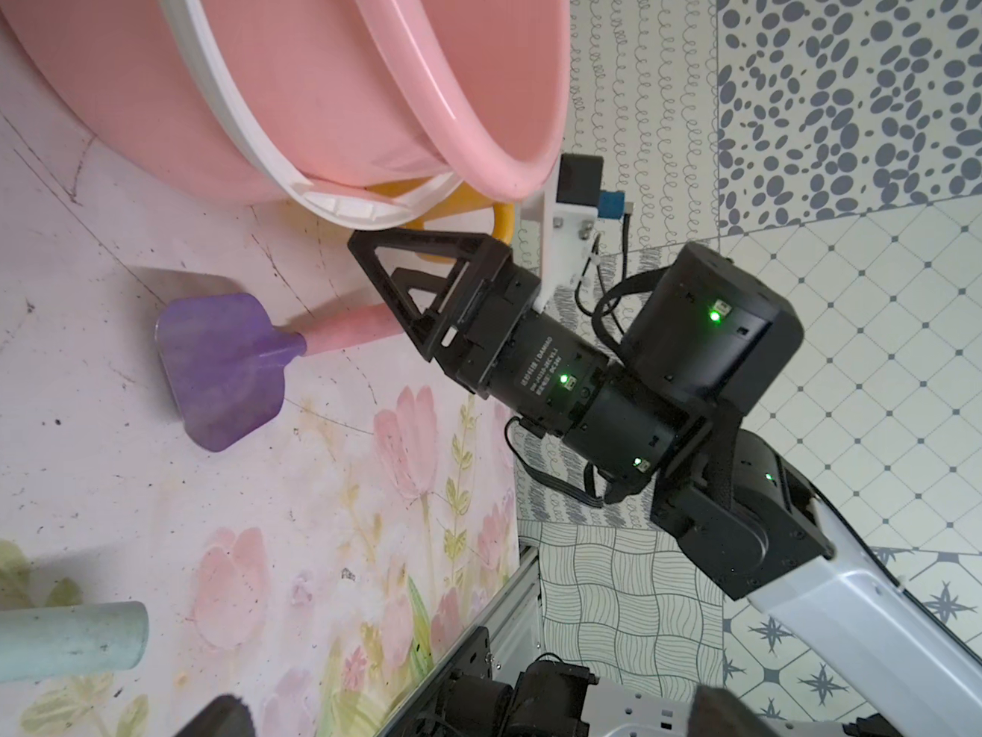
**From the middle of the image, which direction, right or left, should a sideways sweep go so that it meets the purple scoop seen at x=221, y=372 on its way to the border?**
Left

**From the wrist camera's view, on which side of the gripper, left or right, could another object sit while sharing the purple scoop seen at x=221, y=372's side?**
Left

